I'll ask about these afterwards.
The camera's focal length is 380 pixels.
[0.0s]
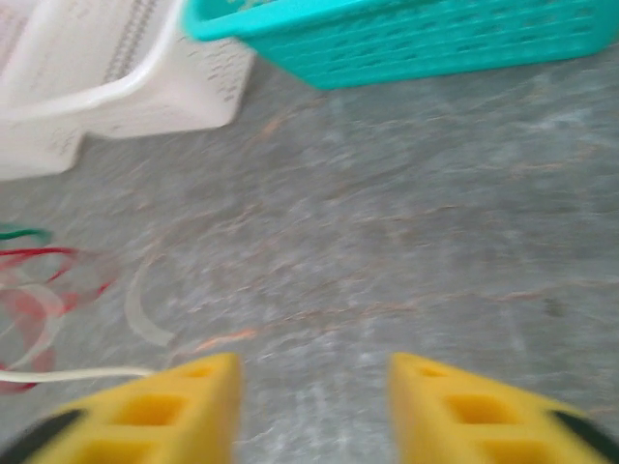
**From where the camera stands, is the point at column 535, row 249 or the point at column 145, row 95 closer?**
point at column 535, row 249

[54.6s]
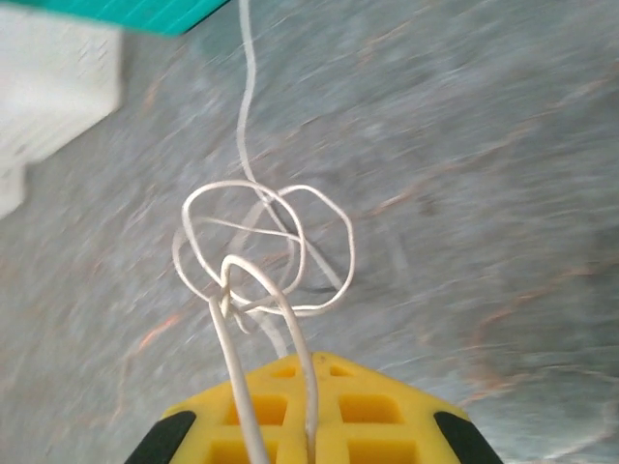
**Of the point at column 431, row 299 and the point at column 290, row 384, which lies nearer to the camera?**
point at column 290, row 384

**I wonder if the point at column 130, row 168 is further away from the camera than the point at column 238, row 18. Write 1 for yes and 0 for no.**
1

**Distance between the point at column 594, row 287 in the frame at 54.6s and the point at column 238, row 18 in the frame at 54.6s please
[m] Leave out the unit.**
0.22

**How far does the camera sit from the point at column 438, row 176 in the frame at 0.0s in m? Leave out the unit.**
0.23

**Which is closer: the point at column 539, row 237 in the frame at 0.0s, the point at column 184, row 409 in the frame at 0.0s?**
point at column 184, row 409 in the frame at 0.0s

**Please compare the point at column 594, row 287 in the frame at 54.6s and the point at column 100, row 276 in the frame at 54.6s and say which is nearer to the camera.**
point at column 594, row 287 in the frame at 54.6s

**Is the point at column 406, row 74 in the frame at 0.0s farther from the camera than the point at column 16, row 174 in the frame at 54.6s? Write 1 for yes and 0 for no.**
0

